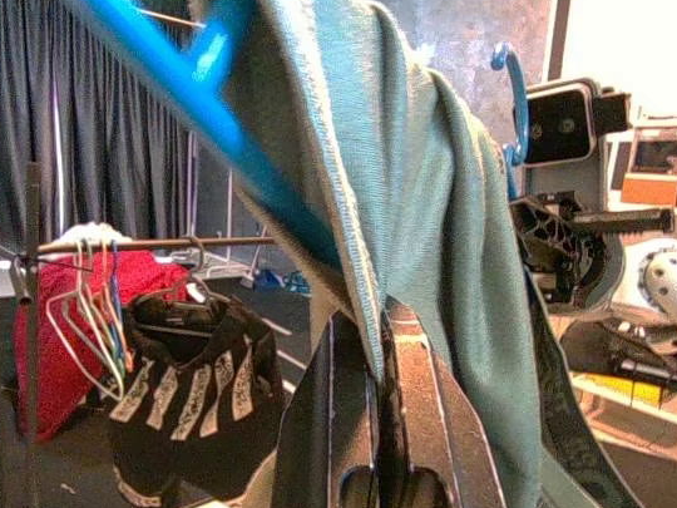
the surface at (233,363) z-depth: 36.3 in
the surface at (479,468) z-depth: 2.6 in
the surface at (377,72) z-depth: 4.1 in
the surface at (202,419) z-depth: 36.6 in
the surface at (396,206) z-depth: 4.4 in
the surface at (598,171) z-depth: 11.3 in
